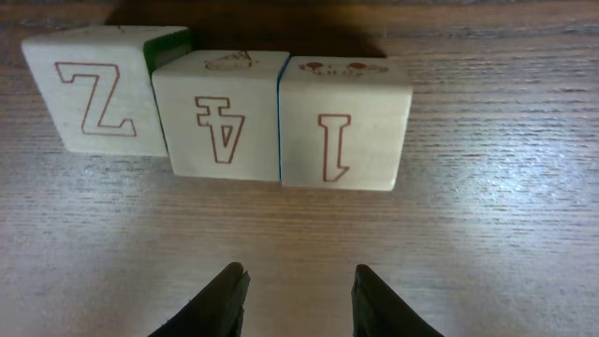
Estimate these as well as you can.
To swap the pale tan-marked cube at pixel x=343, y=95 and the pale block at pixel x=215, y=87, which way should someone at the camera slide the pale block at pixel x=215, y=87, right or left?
Right.
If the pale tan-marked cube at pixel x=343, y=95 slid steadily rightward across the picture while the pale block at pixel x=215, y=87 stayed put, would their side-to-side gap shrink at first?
No.
